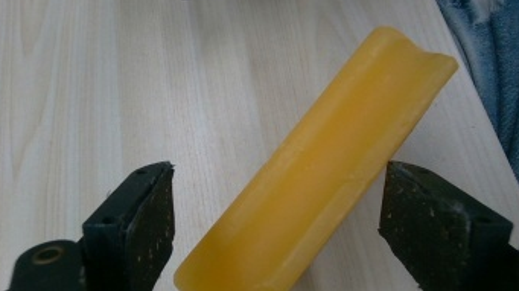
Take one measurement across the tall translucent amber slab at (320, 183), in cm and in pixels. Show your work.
Actual span ~ 2.7 cm
Edges: (279, 149), (351, 208)
Apparent span = sqrt((351 - 279)**2 + (208 - 149)**2) = 93 px
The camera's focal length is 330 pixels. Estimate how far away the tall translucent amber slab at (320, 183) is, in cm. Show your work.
Distance = focal length * actual span / apparent span = 330 * 2.7 / 93 = 9.6 cm
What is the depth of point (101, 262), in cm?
6.7
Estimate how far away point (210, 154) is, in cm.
18.1
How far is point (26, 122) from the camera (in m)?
0.207
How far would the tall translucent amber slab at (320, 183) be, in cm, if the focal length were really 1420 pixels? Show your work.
Distance = focal length * actual span / apparent span = 1420 * 2.7 / 93 = 41.2 cm
